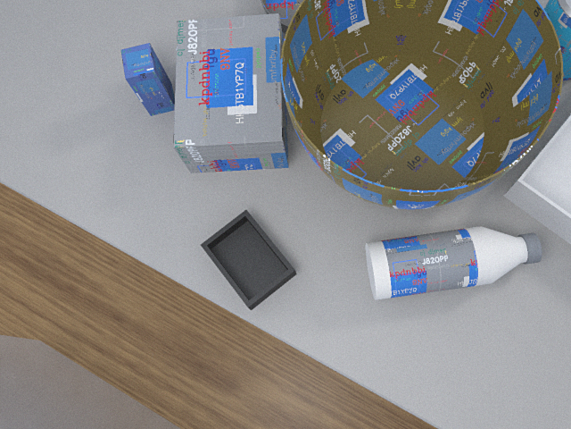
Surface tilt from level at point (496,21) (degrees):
80
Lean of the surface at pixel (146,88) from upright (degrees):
0
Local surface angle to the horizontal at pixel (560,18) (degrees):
90
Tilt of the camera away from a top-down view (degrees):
17
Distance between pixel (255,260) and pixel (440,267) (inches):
8
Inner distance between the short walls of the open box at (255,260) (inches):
3
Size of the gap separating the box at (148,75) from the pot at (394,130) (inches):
6
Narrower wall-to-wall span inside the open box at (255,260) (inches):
2
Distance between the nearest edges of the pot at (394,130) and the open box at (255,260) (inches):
4
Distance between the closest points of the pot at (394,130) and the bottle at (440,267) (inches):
1
